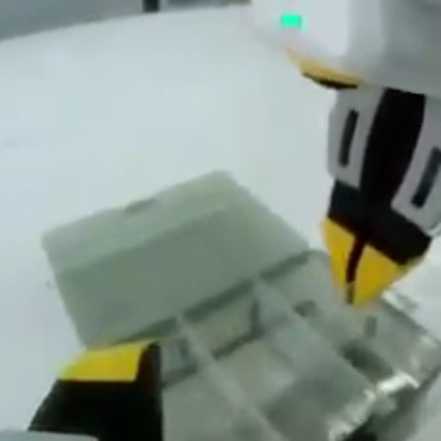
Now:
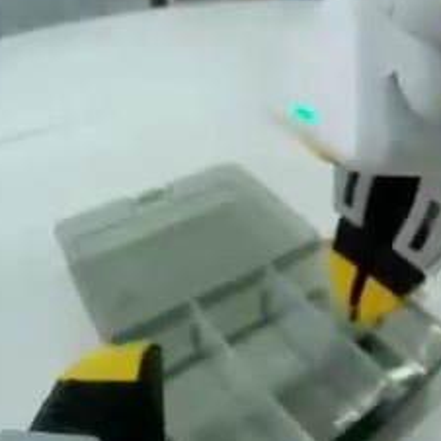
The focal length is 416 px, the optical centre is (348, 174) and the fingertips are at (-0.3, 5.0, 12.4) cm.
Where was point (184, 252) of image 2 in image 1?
[172, 263]
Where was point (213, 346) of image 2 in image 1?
[200, 360]
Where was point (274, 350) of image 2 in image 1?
[261, 363]
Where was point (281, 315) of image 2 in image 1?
[270, 327]
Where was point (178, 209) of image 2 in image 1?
[166, 220]
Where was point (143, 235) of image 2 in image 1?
[130, 246]
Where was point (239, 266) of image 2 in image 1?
[226, 277]
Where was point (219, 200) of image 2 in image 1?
[208, 209]
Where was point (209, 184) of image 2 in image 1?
[198, 193]
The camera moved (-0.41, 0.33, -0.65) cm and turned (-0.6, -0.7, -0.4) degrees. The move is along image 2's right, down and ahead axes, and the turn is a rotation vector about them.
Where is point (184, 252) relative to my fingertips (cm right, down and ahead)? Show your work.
Same point in image 1: (172, 263)
Lens distortion: too large to triangulate
Estimated depth ~ 28.9 cm
Right of the camera ~ -12.2 cm
Down from the camera ~ 5.9 cm
Offset = (right, down, depth) - fingertips = (-12.2, 5.9, 28.9) - (-0.3, 5.0, 12.4) = (-11.9, 0.9, 16.5) cm
Would closing now pinch that exact spot? no
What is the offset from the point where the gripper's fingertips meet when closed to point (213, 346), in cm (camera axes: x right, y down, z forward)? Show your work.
Same point in image 1: (200, 360)
Lens distortion: too large to triangulate
Estimated depth ~ 20.8 cm
Right of the camera ~ -7.5 cm
Down from the camera ~ 9.6 cm
Offset = (right, down, depth) - fingertips = (-7.5, 9.6, 20.8) - (-0.3, 5.0, 12.4) = (-7.2, 4.6, 8.4) cm
Would closing now pinch that exact spot? no
